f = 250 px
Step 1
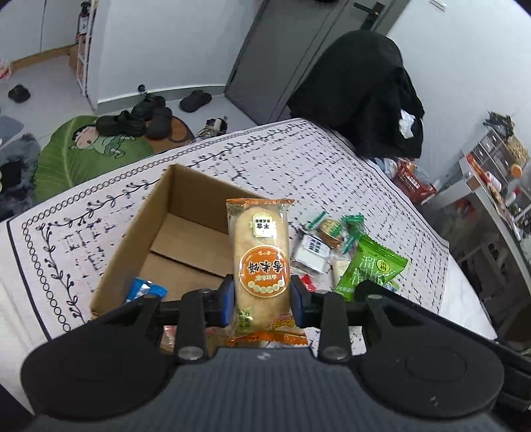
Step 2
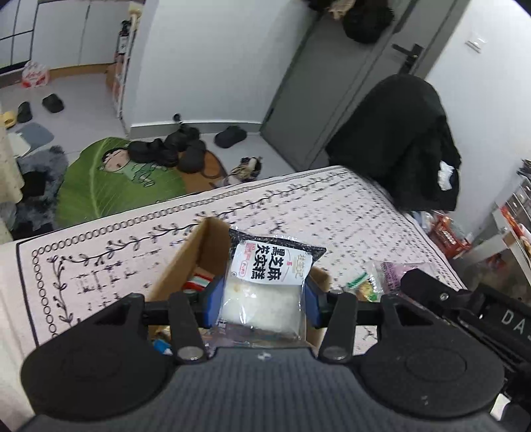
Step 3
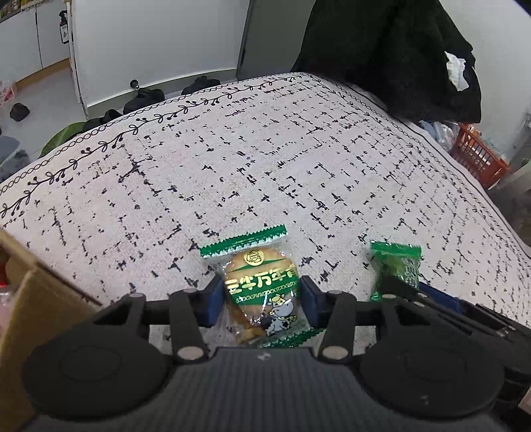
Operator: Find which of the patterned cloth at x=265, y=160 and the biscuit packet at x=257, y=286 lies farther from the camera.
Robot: the patterned cloth
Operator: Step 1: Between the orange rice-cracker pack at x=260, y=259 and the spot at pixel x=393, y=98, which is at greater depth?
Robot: the spot at pixel x=393, y=98
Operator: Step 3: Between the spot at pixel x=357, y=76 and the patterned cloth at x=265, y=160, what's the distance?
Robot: 30.2cm
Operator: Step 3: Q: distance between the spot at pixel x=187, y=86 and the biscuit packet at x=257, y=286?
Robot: 134.5cm
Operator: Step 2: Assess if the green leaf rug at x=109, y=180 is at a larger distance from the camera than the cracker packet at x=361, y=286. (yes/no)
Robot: yes
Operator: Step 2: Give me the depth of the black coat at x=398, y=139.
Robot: 55.9cm
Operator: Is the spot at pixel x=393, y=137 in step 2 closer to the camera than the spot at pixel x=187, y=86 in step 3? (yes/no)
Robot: yes
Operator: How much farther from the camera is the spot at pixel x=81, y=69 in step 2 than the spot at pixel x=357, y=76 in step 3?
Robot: 98.3cm
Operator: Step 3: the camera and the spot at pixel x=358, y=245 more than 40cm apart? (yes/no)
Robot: no
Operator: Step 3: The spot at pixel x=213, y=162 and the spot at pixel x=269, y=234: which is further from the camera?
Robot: the spot at pixel x=213, y=162
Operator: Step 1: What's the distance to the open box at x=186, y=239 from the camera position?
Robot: 32.4cm
